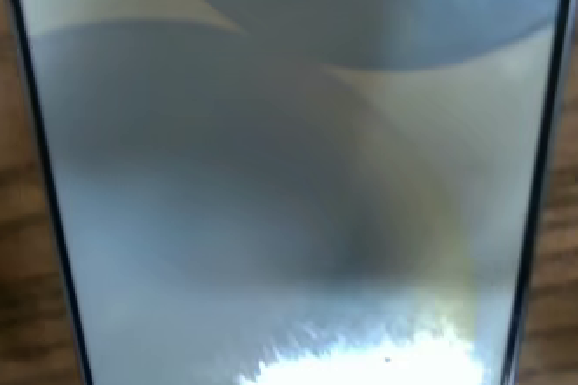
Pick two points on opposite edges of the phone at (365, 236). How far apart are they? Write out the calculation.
Physical size ~ 7.7 cm
Opposite edges: (58, 236), (533, 236)
Apparent size = 533 - 58 = 475 px
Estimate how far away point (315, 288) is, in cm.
9.3
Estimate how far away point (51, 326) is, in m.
0.105
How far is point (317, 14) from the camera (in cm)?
7.8
